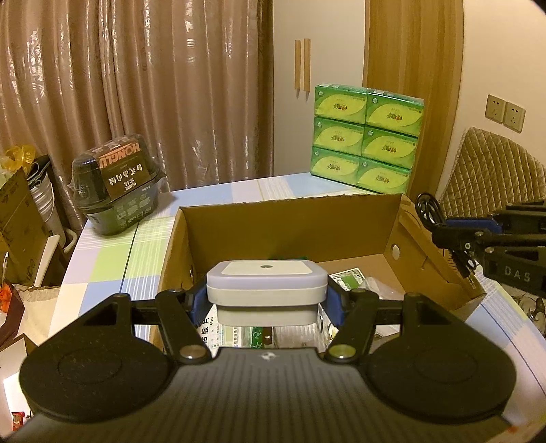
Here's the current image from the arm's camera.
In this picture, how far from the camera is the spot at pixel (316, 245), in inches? about 15.0 inches
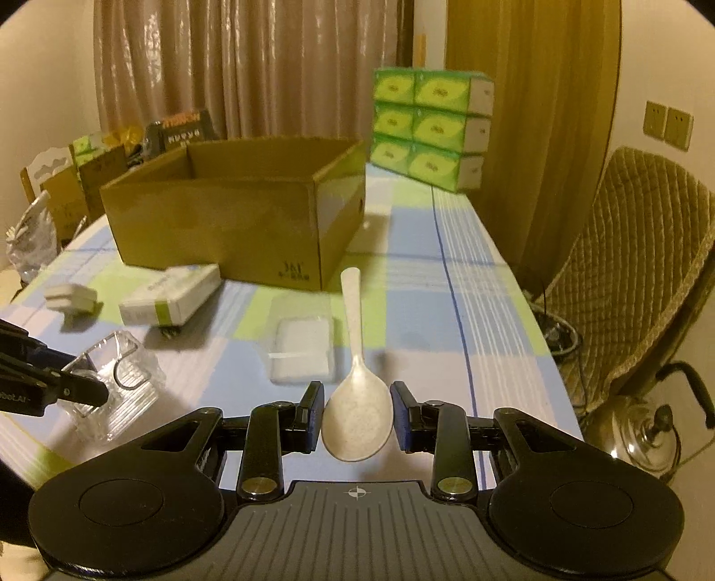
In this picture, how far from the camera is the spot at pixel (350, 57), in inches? about 43.4 inches
